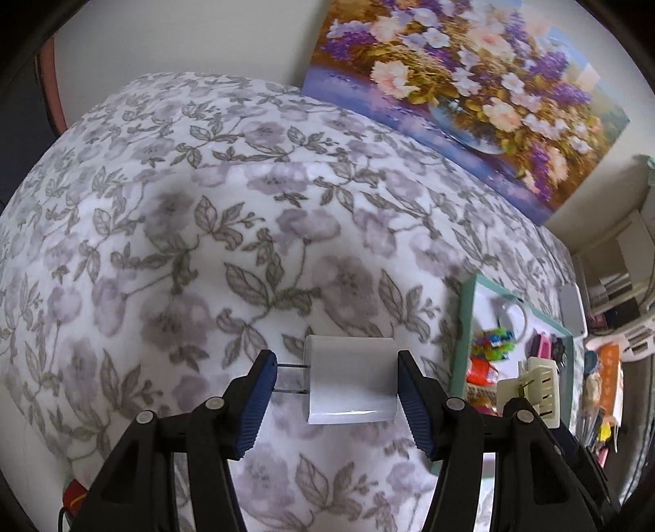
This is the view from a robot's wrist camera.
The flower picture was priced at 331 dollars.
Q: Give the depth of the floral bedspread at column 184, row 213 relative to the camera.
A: 22.9 cm.
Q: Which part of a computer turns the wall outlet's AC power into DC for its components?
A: The power supply unit
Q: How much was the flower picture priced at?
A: 331 dollars
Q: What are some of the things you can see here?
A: Floral fabric, a white plug, a flower picture, a tray of small items, black gripper jaws
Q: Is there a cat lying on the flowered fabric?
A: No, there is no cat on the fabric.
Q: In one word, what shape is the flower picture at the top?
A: Rectangular
